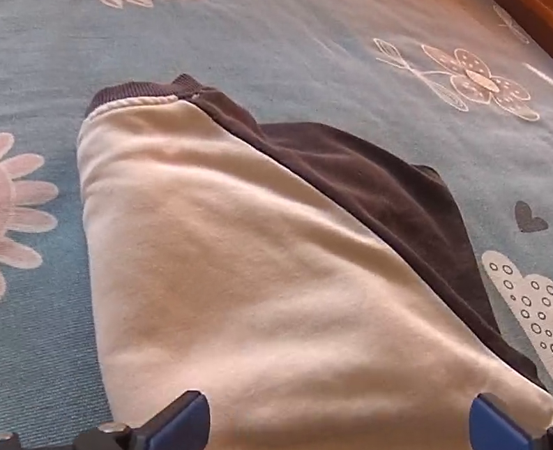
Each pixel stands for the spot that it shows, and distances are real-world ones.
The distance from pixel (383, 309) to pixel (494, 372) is 7.0 cm.
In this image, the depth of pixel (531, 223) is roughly 41.3 cm.
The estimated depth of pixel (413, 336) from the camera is 23.5 cm.
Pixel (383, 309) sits 23.7 cm from the camera.
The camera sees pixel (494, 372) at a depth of 24.0 cm.
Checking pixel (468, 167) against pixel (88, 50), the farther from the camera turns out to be pixel (468, 167).
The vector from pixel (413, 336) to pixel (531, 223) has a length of 24.3 cm.
